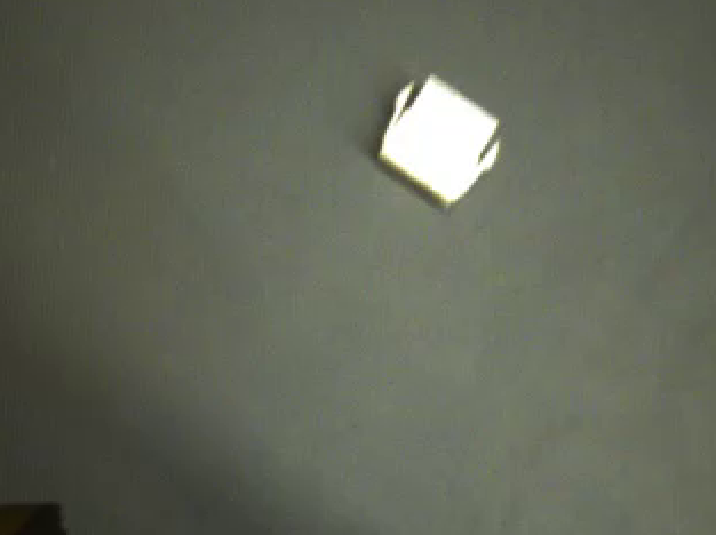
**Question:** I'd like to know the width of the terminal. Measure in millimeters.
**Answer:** Approx. 26 mm

